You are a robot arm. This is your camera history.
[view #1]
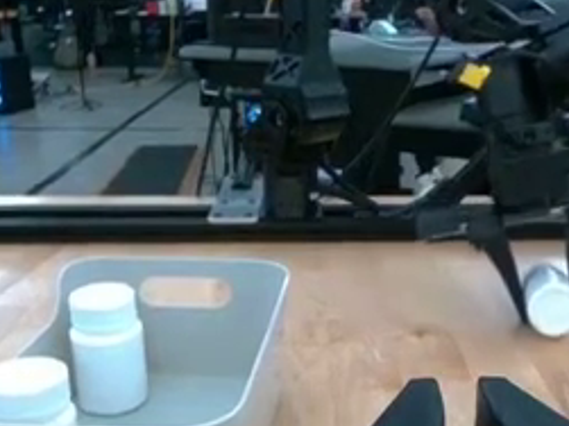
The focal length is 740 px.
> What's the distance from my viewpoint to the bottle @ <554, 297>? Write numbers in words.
fifty-three centimetres
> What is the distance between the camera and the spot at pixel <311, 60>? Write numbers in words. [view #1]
seventy-two centimetres
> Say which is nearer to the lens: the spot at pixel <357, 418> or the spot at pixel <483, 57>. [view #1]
the spot at pixel <357, 418>
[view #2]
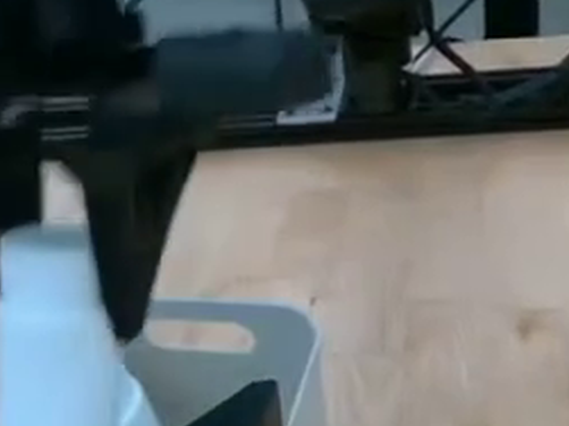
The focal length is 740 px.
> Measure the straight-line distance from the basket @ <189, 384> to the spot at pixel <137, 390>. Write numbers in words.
four centimetres
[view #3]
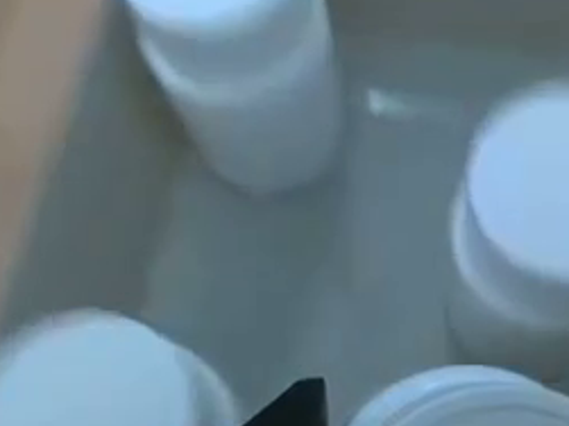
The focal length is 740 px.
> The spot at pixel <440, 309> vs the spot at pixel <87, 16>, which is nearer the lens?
the spot at pixel <440, 309>
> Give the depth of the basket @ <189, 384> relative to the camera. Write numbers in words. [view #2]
thirty-nine centimetres
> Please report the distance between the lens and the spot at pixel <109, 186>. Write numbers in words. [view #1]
three hundred twenty-eight centimetres
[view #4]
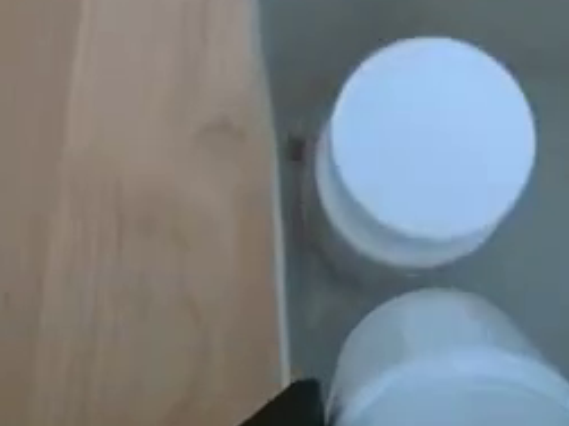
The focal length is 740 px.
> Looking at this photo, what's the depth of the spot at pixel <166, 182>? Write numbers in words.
twenty centimetres
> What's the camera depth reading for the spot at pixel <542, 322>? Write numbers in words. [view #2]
forty-one centimetres
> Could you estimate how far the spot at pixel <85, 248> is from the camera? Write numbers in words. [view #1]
seventy-six centimetres
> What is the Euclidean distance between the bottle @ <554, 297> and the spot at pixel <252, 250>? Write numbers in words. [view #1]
thirty-two centimetres
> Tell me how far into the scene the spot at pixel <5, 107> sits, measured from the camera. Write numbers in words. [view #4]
twenty-one centimetres
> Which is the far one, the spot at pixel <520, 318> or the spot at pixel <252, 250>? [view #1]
the spot at pixel <252, 250>
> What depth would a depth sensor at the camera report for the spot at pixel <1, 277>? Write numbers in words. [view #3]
twenty-two centimetres
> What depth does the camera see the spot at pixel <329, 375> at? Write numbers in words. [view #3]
nineteen centimetres
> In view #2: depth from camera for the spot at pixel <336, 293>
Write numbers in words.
forty-seven centimetres
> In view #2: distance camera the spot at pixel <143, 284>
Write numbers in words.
twenty-four centimetres
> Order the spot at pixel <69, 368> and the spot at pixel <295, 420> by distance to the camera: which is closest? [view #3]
the spot at pixel <295, 420>
